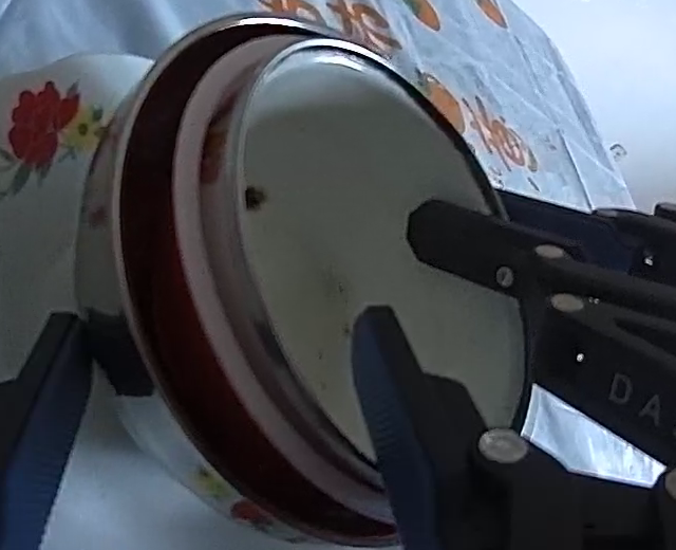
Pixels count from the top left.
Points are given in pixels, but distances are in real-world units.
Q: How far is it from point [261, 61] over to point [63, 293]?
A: Approximately 81 mm
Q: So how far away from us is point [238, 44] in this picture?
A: Approximately 132 mm
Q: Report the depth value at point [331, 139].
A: Approximately 173 mm
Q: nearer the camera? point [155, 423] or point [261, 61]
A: Point [155, 423]
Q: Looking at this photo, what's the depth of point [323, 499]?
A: Approximately 112 mm
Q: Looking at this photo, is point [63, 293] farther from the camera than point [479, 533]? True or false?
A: True
